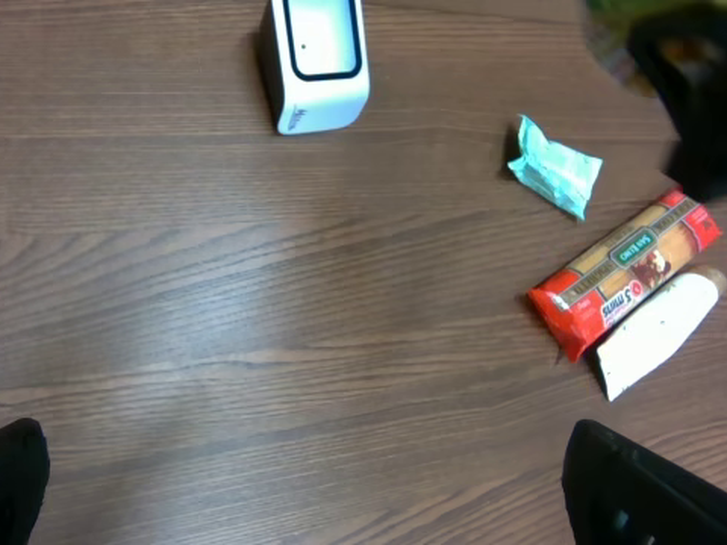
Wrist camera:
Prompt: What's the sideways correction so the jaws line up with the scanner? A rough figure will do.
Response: 19 mm to the right

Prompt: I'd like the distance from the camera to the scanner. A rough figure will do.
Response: Around 449 mm

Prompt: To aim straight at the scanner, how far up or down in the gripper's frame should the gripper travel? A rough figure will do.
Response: 47 mm up

